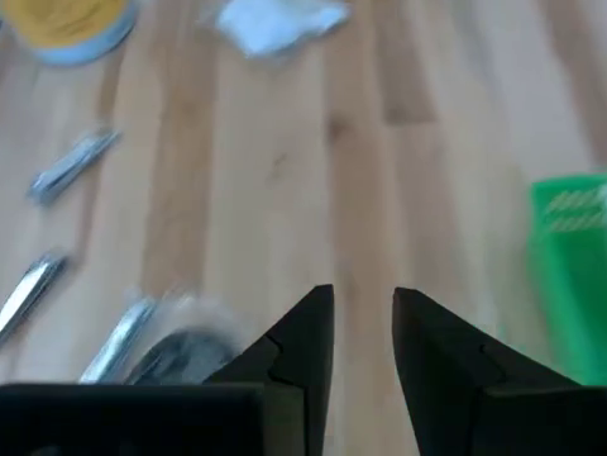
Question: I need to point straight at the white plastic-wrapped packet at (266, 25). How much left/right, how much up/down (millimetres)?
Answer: Left by 59 mm / up by 94 mm

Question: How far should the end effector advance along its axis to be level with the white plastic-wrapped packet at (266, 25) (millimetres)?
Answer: Approximately 278 mm

